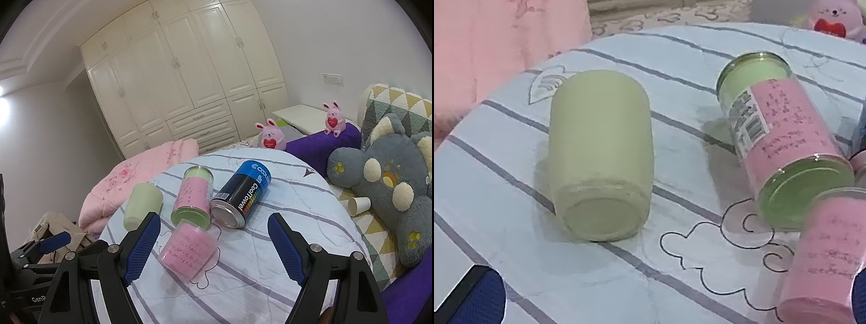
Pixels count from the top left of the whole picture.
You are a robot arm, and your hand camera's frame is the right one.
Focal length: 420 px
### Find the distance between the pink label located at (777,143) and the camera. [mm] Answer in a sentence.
The z-distance from the camera to the pink label located at (777,143) is 255 mm.

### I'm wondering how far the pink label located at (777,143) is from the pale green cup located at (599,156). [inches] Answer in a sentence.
The distance from the pale green cup located at (599,156) to the pink label located at (777,143) is 4.3 in.

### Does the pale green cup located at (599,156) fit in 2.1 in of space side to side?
no

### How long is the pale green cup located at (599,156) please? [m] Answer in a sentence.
The longest side of the pale green cup located at (599,156) is approximately 0.121 m.

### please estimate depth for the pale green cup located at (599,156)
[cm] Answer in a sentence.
Measured from the camera, the pale green cup located at (599,156) is 25.8 cm away.

